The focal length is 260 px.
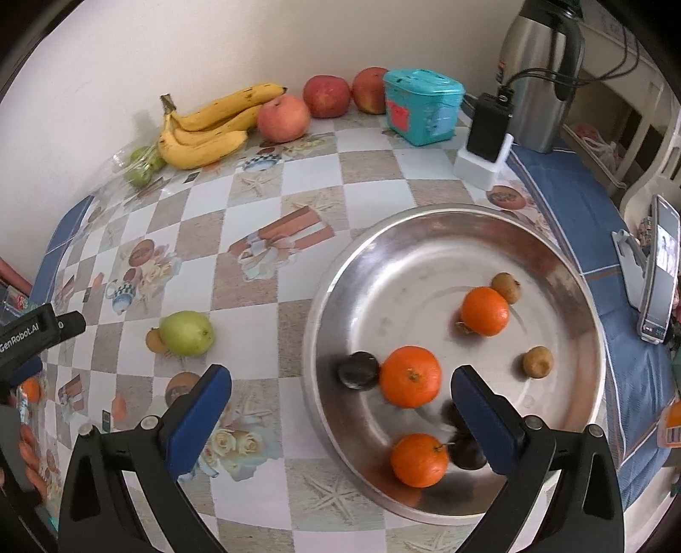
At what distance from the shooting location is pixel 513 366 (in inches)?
6.44

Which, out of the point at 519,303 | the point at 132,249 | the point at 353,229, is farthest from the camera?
the point at 132,249

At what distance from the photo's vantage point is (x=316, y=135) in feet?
1.020

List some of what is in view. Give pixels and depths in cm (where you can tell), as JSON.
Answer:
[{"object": "steel thermos", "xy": [530, 110]}, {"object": "white dock", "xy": [476, 169], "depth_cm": 22.6}, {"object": "lone green pear", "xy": [185, 332], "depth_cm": 17.3}, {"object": "checked oilcloth table", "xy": [264, 204], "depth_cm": 25.9}, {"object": "round steel tray", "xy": [425, 226], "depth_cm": 19.6}, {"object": "teal plastic tub", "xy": [423, 106], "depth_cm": 22.5}]

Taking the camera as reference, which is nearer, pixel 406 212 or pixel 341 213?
pixel 406 212

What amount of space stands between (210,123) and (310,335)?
15.00 inches

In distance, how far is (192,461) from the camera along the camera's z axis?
0.063 m

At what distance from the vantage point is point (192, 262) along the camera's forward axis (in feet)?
0.792

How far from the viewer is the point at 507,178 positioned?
0.245 m

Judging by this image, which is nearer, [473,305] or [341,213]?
[473,305]

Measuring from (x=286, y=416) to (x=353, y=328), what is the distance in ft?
0.267

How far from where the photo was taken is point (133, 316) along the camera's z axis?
0.225 m

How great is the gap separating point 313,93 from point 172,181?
0.823ft

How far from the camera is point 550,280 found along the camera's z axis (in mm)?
170

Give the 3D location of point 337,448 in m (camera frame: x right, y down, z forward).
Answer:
(-0.001, 0.089, 0.130)

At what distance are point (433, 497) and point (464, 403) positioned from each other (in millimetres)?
88

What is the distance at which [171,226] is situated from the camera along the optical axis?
271 mm

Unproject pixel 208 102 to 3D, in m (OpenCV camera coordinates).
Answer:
(-0.237, -0.345, 0.335)
